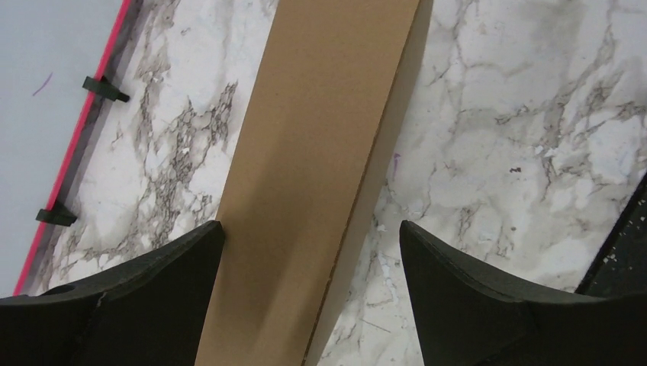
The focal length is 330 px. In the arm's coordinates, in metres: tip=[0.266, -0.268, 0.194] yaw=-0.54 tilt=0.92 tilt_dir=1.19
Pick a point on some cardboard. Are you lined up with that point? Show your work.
Cardboard: at (338, 72)
Where the gripper would land if it went straight down: (310, 228)
Gap right in the image ≈ 0.015 m
Gap up in the image ≈ 0.065 m
Image right, in the arm's axes = (cos(yaw), sin(yaw)) = (cos(-0.54), sin(-0.54)) = (0.858, -0.514)
Image up, in the arm's axes = (-sin(yaw), cos(yaw)) = (0.514, 0.858)
Move = gap right × image right + gap up × image up = 0.015 × (0.858, -0.514) + 0.065 × (0.514, 0.858) = (0.046, 0.048) m
Target = tip + move = (0.266, -0.268) + (0.046, 0.048) = (0.312, -0.220) m
Length of the move = √(0.046² + 0.048²) = 0.066 m
Lined up (within 0.02 m)? 0.066 ≥ 0.02, so no
